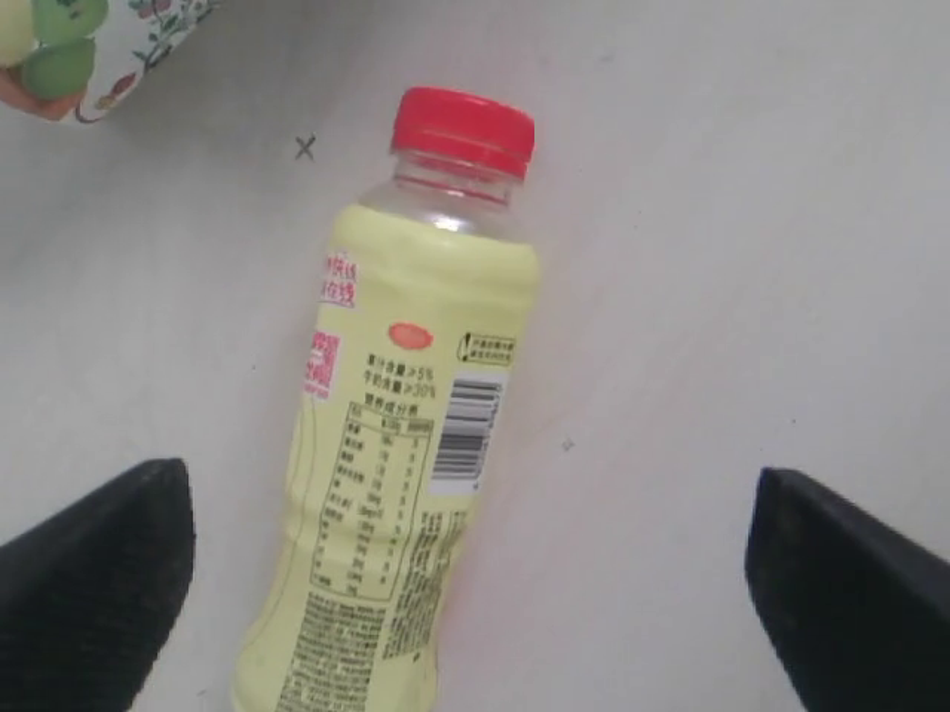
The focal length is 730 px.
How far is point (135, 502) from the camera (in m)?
0.100
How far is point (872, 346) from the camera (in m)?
0.235
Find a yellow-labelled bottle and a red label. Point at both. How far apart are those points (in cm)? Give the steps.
Yellow-labelled bottle: pixel (431, 285), depth ≈ 18.8 cm
Red label: pixel (410, 337), depth ≈ 18.9 cm
Difference across the image ≈ 1.4 cm
Depth difference = 18.9 - 18.8 = 0.1 cm
Distance = √(difference across the image² + depth difference²) = √(1.4² + 0.1²) = 1.4 cm
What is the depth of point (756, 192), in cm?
23.4
